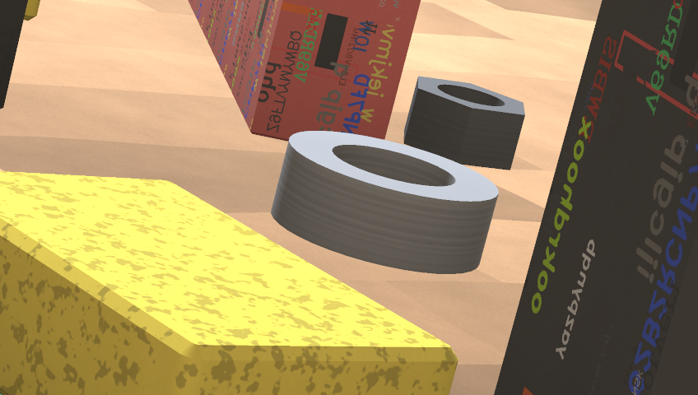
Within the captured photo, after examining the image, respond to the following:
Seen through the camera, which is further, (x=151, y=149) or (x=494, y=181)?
(x=494, y=181)

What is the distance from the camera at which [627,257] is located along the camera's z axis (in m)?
0.56

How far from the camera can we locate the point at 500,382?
0.60 meters

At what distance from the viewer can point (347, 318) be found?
54.2 cm

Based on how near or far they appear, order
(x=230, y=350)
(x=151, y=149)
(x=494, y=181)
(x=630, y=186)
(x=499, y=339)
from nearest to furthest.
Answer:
(x=230, y=350)
(x=630, y=186)
(x=499, y=339)
(x=151, y=149)
(x=494, y=181)

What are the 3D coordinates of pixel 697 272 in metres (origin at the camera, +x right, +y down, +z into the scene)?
(0.063, 0.014, 0.539)

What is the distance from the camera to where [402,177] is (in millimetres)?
767

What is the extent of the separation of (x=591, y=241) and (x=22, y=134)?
0.23 m

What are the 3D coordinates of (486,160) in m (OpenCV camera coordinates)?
(0.040, -0.011, 0.865)

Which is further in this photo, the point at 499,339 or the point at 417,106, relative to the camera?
the point at 417,106

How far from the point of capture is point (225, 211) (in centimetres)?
74.1

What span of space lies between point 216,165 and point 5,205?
0.23 metres

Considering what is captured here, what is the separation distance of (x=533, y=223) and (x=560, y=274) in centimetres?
23.0

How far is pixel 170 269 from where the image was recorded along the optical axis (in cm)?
54.4

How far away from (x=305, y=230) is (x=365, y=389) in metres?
0.21

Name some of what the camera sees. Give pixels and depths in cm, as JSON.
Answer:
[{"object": "nut", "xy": [464, 123], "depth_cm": 85.9}]

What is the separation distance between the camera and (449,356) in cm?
53.9

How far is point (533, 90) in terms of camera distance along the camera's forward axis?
1.00 m
